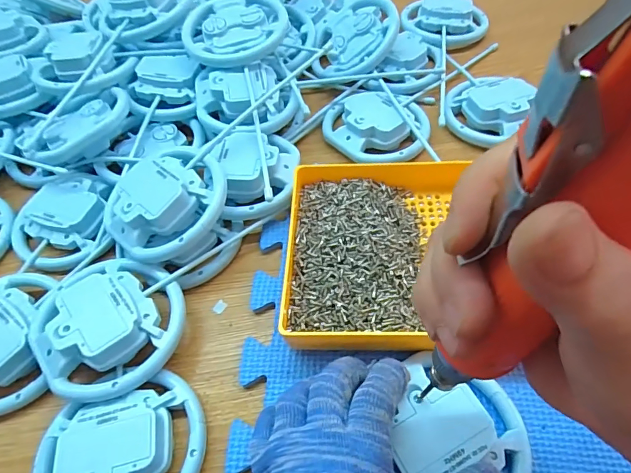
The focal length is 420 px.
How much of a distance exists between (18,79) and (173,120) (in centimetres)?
17.5

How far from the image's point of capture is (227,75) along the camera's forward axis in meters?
0.41

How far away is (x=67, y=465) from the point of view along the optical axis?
24.8 cm

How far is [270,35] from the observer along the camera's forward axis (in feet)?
1.38

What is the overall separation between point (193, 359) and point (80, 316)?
82 millimetres

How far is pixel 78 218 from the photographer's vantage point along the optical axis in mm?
369

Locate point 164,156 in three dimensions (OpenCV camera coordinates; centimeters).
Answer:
(-12.6, -6.7, 35.5)

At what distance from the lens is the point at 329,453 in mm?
206

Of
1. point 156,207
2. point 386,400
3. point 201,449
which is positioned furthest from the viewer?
point 156,207

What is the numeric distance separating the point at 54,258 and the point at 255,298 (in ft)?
0.62

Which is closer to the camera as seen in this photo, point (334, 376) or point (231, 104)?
point (334, 376)

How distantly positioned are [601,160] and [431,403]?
0.639ft

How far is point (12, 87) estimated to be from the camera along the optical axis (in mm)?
457

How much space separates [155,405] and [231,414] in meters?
0.05

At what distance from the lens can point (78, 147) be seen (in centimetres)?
39.2

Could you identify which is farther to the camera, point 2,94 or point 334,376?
point 2,94

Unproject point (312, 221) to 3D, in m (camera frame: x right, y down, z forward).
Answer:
(-0.003, -0.012, 0.329)

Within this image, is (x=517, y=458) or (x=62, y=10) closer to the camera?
(x=517, y=458)

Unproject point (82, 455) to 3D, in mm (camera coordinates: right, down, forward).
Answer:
(-137, 128, 251)

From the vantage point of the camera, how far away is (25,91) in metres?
0.46

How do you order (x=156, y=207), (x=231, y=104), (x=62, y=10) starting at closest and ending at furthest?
(x=156, y=207), (x=231, y=104), (x=62, y=10)

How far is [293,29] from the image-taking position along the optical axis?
1.631 ft

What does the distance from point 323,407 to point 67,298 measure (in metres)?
0.20
